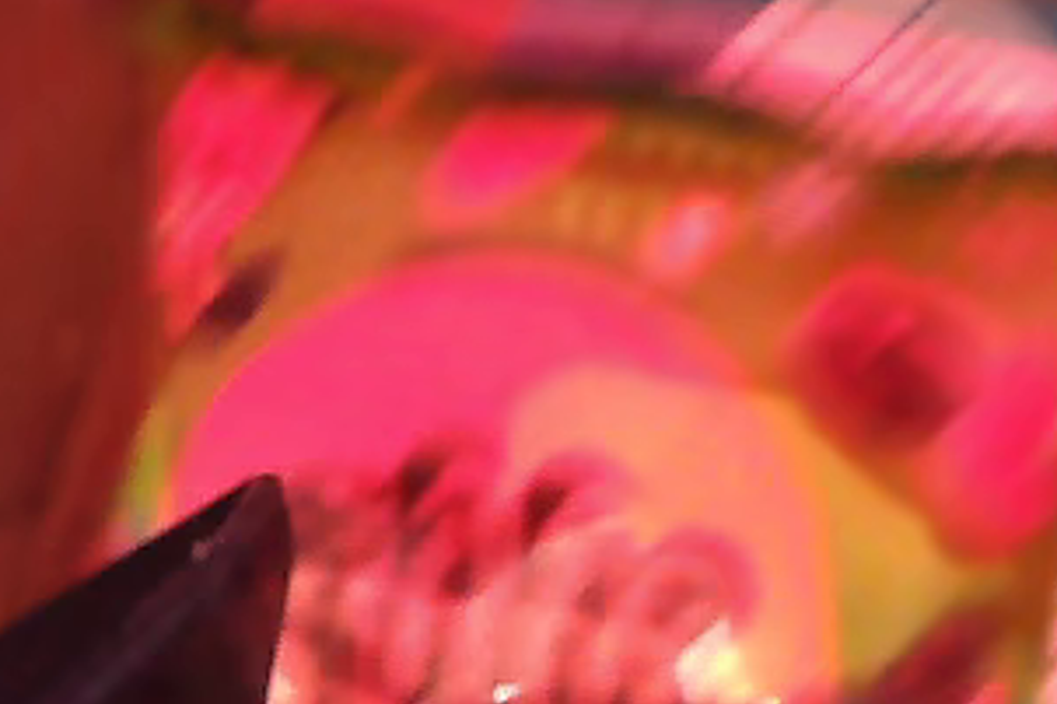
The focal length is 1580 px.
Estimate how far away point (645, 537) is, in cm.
13.6
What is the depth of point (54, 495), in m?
0.17
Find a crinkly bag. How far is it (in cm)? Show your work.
Pixel: (670, 415)
Edge pixels: (127, 499), (1050, 587)
Size in pixels = sqrt((1050 - 127)**2 + (587 - 499)**2) = 927 px
Physical size ~ 8.4 cm
Depth = focal length * physical size / size in pixels = 1580 * 8.4 / 927 = 14.3 cm
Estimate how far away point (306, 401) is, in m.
0.14
